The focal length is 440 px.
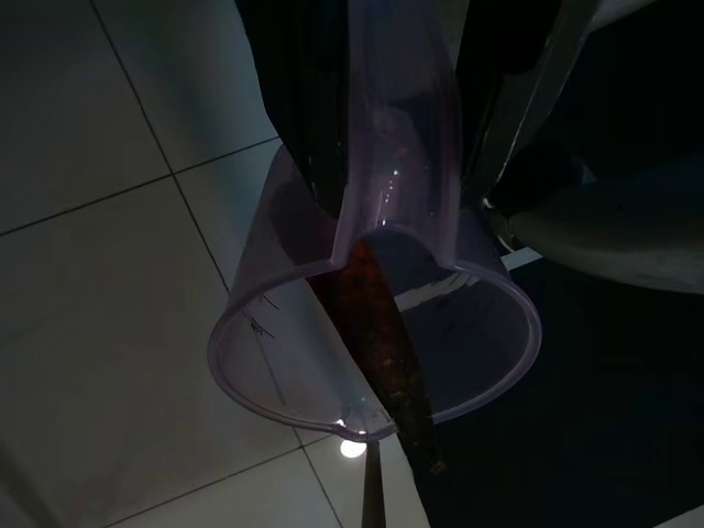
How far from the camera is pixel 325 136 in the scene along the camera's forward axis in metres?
0.07

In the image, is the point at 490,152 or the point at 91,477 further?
the point at 91,477

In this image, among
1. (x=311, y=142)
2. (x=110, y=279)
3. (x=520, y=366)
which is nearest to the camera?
(x=311, y=142)

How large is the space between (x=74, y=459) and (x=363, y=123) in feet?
3.48

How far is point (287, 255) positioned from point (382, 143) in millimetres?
30

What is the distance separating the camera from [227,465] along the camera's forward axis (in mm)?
951

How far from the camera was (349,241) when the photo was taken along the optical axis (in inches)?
3.30

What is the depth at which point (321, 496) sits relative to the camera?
1032 millimetres

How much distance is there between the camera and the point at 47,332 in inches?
32.41

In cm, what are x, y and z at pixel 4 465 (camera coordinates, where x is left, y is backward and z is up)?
(68.6, -85.1, -38.5)

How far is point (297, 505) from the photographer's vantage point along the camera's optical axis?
1.02 metres

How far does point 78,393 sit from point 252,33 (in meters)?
0.98

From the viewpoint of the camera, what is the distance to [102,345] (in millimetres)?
840

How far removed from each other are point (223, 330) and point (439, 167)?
0.07 meters

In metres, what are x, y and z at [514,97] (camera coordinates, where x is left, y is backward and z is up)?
(-0.026, -0.069, 0.028)

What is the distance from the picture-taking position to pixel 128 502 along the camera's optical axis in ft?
3.05

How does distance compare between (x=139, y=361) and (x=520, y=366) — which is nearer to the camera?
(x=520, y=366)

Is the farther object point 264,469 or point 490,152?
point 264,469

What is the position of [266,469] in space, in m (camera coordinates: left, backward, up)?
(0.193, -0.977, -0.447)

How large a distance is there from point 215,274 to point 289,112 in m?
0.81

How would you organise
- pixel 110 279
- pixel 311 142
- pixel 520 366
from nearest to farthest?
pixel 311 142 → pixel 520 366 → pixel 110 279

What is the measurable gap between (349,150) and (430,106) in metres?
0.02

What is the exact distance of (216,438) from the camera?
0.93m
